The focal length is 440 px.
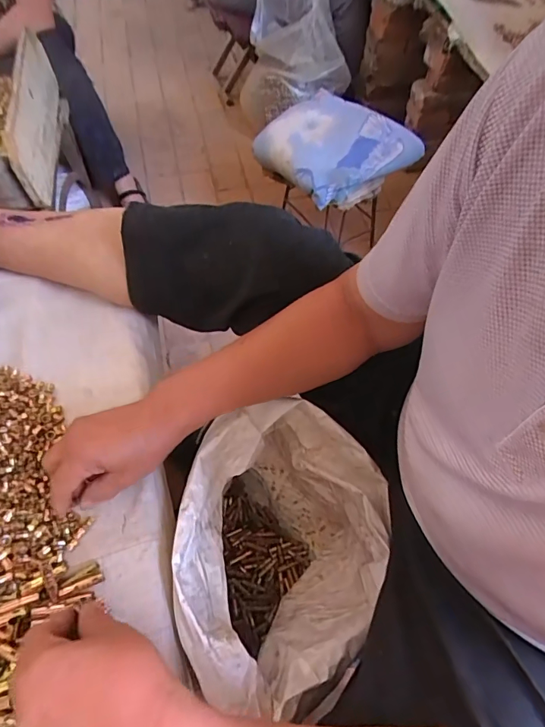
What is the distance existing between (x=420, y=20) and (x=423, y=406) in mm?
1806

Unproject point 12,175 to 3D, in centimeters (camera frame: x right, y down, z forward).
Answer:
(-47.4, -34.2, 80.2)

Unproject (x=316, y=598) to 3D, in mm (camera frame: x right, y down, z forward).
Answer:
(53, 288, 541)

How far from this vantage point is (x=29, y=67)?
884 millimetres

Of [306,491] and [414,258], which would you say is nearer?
[414,258]

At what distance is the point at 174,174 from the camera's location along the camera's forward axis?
62.98 inches

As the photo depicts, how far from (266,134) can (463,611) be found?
4.126 ft

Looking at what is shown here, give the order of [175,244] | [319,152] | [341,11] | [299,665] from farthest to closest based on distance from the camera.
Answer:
[341,11] → [319,152] → [175,244] → [299,665]

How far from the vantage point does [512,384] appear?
0.277 m

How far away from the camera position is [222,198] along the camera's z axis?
5.159 feet

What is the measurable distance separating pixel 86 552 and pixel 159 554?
0.222 ft

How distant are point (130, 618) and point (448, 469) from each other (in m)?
0.310

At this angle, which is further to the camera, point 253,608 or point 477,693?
point 253,608

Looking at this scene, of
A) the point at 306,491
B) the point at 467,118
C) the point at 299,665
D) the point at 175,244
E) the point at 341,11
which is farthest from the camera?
the point at 341,11

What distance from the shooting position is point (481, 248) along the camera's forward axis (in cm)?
28.7

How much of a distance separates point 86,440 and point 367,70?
190.0cm

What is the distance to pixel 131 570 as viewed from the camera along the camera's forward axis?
0.421 meters

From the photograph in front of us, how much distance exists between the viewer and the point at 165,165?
159.4 cm

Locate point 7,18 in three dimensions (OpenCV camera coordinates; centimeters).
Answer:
(-67.5, -87.7, 111.8)

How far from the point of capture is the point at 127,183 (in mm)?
1434

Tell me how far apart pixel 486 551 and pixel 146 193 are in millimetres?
1525

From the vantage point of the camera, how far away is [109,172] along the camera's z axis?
1.352m

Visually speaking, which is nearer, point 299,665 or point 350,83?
point 299,665
